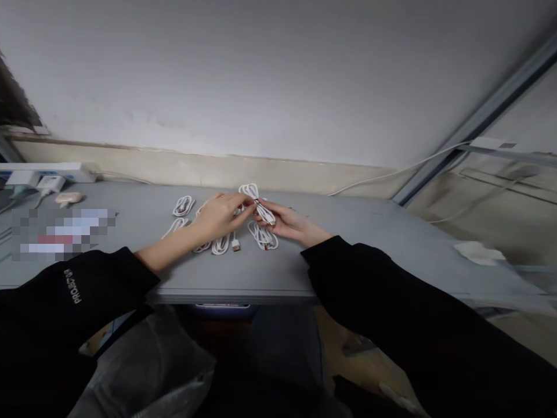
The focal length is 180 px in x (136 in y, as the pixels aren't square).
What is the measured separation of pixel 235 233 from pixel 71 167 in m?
0.474

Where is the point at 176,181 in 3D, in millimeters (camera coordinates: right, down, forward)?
(-309, -111, 502)

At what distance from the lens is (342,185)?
0.632 m

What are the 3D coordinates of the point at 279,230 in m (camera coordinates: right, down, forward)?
(-0.001, 0.051, 0.338)

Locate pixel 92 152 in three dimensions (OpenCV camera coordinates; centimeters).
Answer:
(-49.0, -20.1, 39.0)

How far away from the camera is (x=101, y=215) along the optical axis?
302 millimetres

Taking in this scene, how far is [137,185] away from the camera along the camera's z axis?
18.31 inches

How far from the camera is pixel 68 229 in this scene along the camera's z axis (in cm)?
25.2

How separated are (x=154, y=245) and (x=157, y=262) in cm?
3.1

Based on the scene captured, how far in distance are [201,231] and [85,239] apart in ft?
0.839

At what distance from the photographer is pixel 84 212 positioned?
277 mm

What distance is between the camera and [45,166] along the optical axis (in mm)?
331

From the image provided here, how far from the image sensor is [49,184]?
1.085ft

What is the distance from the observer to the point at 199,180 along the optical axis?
1.683 ft

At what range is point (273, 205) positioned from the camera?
31.9 cm
